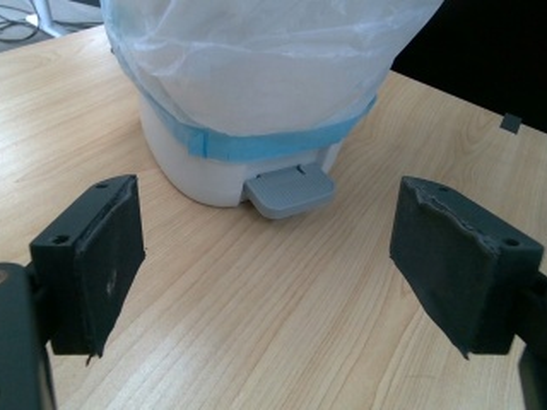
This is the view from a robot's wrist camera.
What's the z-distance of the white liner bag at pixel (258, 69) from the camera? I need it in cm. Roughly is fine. Its depth is about 19 centimeters.
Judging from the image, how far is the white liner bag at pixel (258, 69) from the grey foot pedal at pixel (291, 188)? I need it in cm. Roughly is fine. roughly 12 centimeters
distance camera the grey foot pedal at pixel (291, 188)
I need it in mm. Roughly 289 millimeters.
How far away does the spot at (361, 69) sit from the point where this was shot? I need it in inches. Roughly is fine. That's 8 inches.
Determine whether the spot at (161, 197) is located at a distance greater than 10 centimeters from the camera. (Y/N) Y.
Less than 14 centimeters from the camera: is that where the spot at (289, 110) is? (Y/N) N.
